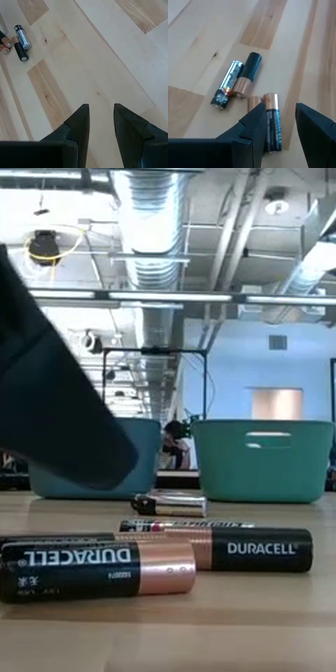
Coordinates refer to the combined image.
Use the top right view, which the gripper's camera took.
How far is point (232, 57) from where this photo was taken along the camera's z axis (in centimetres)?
17.1

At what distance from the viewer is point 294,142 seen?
12.3cm

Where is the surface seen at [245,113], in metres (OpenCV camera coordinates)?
(-0.005, 0.026, 0.138)

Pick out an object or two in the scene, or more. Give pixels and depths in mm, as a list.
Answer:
- dark copper-ended battery [271, 128]: 118 mm

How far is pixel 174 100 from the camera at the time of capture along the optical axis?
0.487ft

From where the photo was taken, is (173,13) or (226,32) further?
(173,13)

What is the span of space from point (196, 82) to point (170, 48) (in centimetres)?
6.0

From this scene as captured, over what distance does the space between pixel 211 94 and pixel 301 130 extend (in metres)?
0.093

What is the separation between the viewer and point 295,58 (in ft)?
0.544

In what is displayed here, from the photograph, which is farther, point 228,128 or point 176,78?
point 176,78

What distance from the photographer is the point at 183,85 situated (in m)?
0.156

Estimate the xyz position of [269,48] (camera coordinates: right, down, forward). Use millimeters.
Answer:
(21, -42, 175)

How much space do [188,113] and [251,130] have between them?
0.304 ft

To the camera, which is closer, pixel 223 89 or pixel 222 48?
pixel 223 89

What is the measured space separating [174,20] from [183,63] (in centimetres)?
7.5

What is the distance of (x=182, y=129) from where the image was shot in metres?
0.135

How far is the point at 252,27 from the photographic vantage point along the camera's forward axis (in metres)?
0.193

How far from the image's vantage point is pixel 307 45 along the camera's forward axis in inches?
6.89
